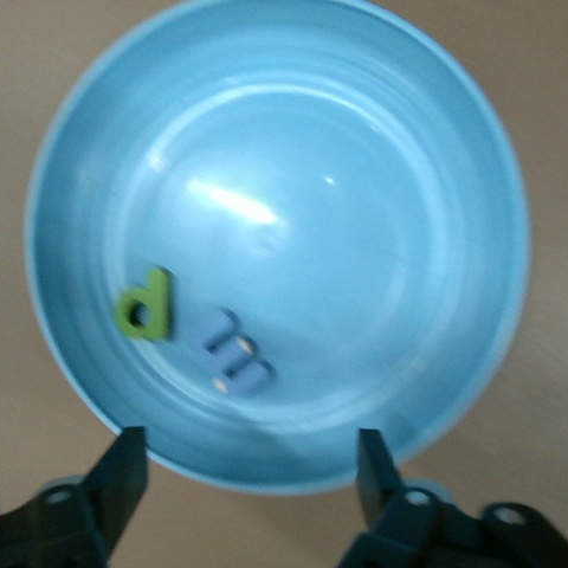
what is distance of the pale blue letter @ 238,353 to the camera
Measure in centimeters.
about 20.2 cm
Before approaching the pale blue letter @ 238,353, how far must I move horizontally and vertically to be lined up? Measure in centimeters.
0.8 cm to the left, 3.1 cm up
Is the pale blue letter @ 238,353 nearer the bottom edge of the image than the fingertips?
no
